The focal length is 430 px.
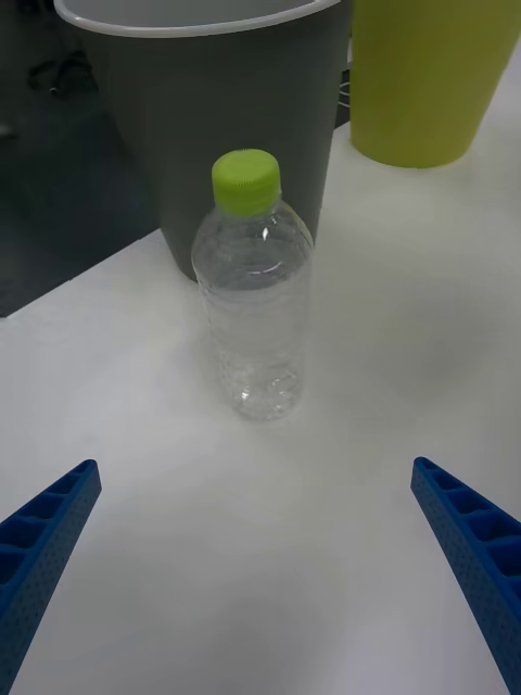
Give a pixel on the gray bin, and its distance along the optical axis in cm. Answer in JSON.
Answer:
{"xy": [216, 131], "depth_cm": 27.9}

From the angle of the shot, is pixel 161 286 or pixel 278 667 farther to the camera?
pixel 161 286

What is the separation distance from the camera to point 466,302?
398mm

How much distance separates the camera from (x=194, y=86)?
25.3 cm

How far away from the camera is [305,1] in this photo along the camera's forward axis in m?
0.35

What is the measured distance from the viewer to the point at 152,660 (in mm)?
255

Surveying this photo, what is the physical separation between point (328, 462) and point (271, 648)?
0.12 m

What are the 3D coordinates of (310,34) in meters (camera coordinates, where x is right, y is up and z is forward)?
(0.031, 0.185, 0.247)

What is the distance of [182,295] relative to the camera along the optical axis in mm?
428

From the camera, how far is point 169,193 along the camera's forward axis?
0.34 m

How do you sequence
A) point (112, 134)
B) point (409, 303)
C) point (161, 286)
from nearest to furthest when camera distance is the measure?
point (409, 303)
point (161, 286)
point (112, 134)

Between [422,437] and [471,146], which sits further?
[471,146]

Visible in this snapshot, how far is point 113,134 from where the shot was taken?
6.831 feet

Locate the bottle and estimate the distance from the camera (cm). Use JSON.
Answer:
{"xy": [254, 316], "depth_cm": 23.4}

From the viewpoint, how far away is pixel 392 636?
0.25 m

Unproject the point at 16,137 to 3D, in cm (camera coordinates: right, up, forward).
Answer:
(-121.8, 106.9, 212.5)

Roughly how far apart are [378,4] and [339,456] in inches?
17.02

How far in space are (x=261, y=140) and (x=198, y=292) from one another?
0.17m

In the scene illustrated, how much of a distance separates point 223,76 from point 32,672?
1.229 feet
